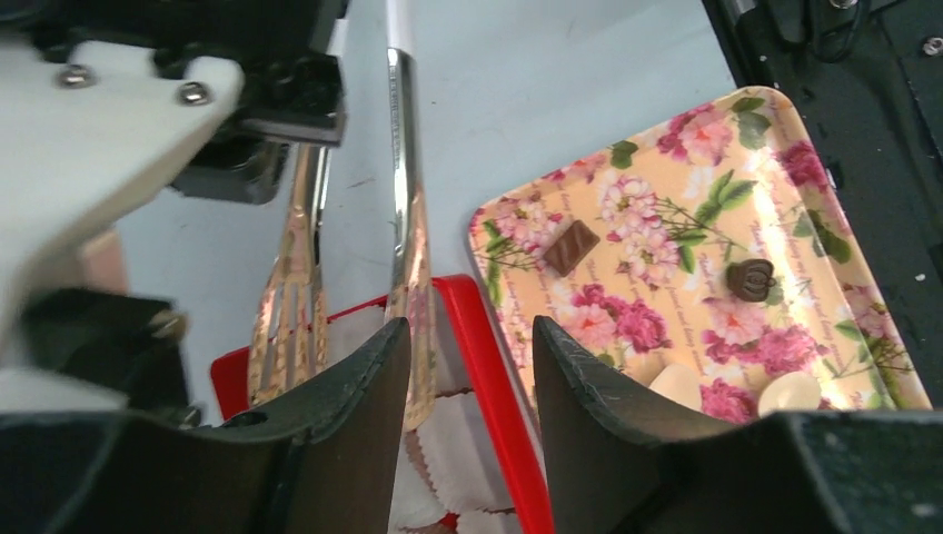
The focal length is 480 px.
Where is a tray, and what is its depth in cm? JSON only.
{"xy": [668, 178], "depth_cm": 30.9}
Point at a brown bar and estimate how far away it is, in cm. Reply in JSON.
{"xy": [571, 246], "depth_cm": 31.5}
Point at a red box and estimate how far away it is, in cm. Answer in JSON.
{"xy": [489, 367], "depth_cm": 31.3}
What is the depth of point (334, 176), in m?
0.384
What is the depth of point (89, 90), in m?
0.082
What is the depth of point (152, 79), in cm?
8.6
